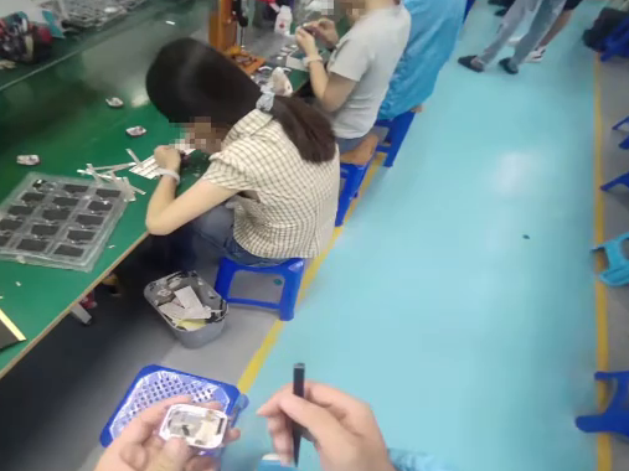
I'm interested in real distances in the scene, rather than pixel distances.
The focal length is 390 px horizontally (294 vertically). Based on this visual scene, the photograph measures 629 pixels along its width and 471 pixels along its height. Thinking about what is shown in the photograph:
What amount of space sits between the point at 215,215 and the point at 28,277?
0.568 metres

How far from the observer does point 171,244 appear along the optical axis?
1.402 m

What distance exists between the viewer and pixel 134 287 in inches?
54.89

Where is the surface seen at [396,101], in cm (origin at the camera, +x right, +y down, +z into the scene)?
(35.9, -80.9, 208.9)

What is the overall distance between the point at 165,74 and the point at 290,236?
50.2 cm

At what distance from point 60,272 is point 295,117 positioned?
0.622 m

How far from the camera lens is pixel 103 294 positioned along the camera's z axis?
1399 mm

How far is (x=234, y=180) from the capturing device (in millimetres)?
793

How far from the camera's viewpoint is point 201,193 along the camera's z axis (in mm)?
799

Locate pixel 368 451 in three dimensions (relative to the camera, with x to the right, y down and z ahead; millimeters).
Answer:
(38, 191, 234)

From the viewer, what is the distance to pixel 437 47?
1823 millimetres

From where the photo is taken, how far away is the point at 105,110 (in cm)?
121.6

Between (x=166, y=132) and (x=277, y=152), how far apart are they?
47.4cm

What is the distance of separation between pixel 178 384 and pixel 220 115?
2.590 feet

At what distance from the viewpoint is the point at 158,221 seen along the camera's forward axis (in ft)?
2.647

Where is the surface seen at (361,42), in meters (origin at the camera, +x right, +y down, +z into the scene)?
(0.115, -0.697, 1.275)

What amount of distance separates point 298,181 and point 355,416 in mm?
683

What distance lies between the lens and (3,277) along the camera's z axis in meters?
0.690
